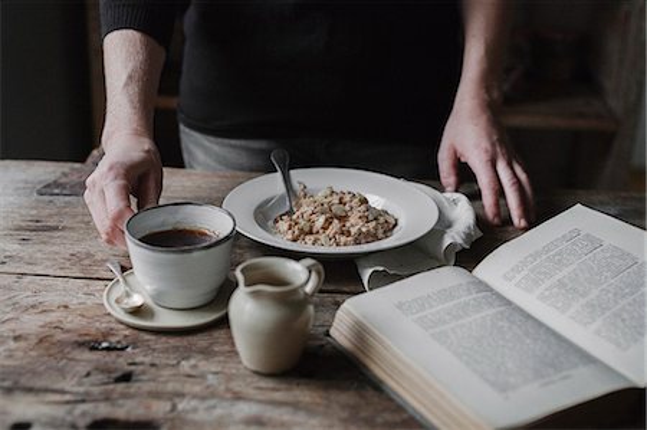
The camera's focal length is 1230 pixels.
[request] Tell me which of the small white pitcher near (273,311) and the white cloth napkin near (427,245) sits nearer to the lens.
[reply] The small white pitcher, by the look of it.
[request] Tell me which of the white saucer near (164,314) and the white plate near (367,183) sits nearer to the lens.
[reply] The white saucer, by the look of it.
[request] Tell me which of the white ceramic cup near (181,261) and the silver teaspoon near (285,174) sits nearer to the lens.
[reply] The white ceramic cup, by the look of it.
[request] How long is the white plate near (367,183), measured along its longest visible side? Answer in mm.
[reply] Maybe 246 mm.
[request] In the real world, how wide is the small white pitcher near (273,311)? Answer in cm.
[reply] It measures about 7.6 cm.
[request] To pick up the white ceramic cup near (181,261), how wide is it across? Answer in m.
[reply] The white ceramic cup near (181,261): about 0.102 m.
